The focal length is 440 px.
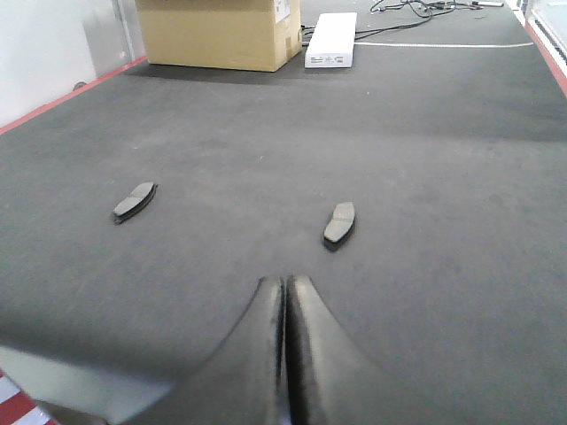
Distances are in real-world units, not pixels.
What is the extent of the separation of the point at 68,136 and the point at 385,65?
0.886 meters

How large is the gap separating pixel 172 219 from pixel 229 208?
0.302 ft

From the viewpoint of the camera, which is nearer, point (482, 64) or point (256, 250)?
point (256, 250)

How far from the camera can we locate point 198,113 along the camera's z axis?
1.068 m

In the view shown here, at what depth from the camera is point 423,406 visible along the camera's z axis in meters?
0.061

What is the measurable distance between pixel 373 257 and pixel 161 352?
0.290 meters

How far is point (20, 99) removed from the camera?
3.811 feet

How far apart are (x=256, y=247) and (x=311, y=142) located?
34.3 centimetres

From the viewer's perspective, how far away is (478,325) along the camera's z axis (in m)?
0.486

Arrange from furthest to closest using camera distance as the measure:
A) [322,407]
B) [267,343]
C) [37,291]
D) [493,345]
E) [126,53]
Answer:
[126,53] > [37,291] > [493,345] > [267,343] > [322,407]

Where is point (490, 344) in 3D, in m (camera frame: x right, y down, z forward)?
(0.218, 0.154, 0.465)

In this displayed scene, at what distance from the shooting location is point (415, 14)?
1837 mm

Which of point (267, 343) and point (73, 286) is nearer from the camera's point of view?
point (267, 343)

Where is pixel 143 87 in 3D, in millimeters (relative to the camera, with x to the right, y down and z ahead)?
(-405, -325, 1275)

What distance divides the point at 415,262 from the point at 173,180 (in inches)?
17.76

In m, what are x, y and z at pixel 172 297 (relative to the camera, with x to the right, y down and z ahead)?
(-0.139, 0.125, 0.553)

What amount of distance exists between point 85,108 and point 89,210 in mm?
524

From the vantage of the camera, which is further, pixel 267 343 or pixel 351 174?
pixel 351 174

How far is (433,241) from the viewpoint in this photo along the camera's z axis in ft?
2.000

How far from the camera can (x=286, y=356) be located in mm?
114

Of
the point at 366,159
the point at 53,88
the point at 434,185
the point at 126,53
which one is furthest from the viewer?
the point at 126,53

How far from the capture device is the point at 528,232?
0.615m

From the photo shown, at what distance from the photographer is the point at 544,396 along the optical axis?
0.417 metres
